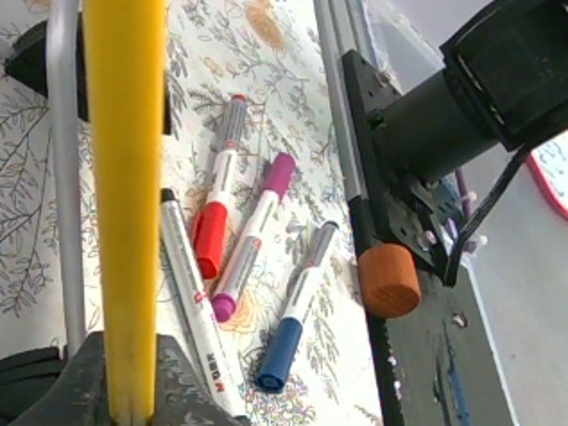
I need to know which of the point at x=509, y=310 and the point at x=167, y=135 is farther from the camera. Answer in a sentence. I'd go with the point at x=509, y=310.
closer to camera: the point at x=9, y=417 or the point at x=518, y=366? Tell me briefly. Closer: the point at x=9, y=417
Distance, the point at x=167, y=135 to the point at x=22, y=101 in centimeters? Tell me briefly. Roughly 8.5 centimeters.
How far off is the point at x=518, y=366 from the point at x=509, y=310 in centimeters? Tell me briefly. Roughly 5.9 centimeters.
